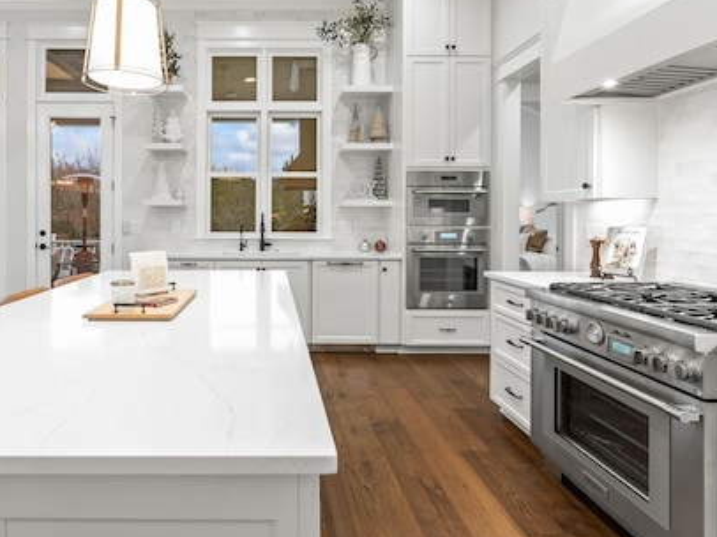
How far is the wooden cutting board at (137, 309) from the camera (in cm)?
180.8
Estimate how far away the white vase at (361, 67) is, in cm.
485.5
